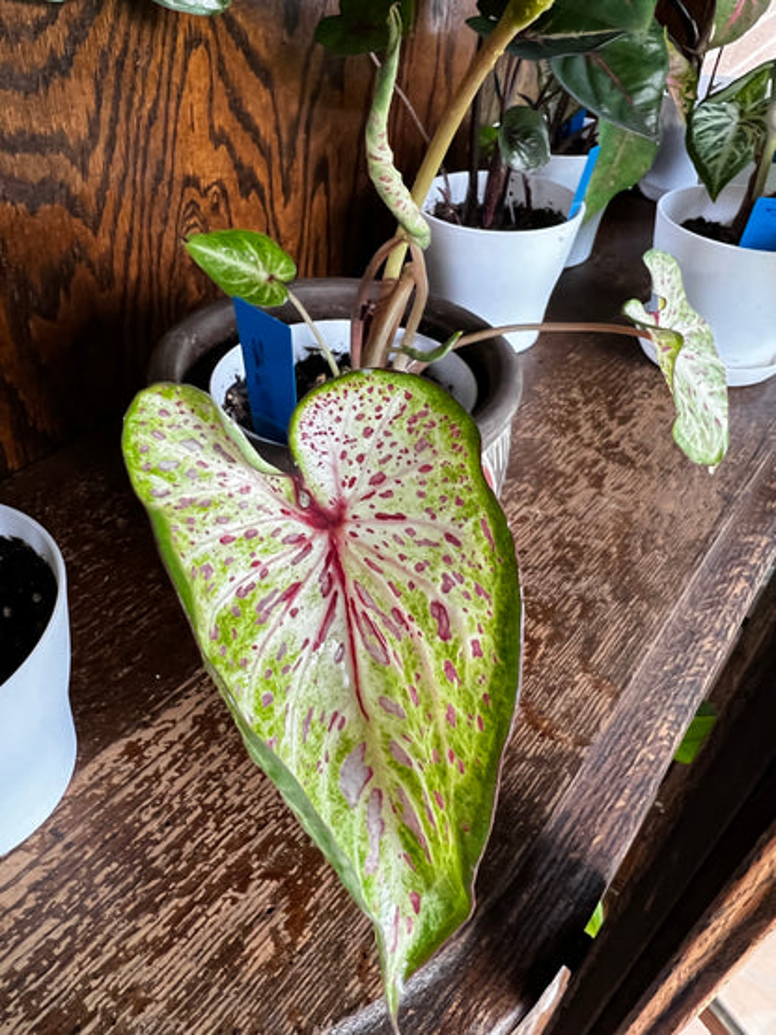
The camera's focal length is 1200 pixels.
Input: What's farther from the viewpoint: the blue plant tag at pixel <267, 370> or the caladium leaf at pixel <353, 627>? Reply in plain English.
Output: The blue plant tag lies farther out.
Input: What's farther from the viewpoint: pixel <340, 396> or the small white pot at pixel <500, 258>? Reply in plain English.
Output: The small white pot at pixel <500, 258> lies farther out.
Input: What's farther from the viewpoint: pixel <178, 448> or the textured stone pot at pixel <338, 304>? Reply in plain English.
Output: The textured stone pot at pixel <338, 304> lies farther out.
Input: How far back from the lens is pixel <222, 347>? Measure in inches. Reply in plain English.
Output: That's 22.5 inches.
